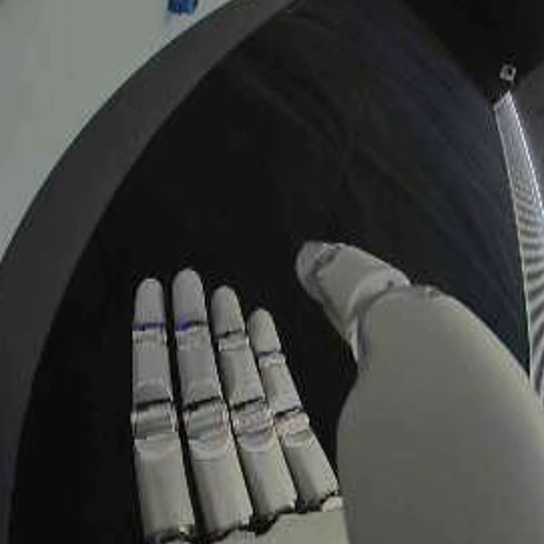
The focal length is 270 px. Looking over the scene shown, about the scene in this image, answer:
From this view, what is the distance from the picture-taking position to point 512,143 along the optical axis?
5.263ft

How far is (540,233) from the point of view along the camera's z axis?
1.21m

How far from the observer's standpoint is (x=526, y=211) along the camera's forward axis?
1.35m

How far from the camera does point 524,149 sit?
4.888ft
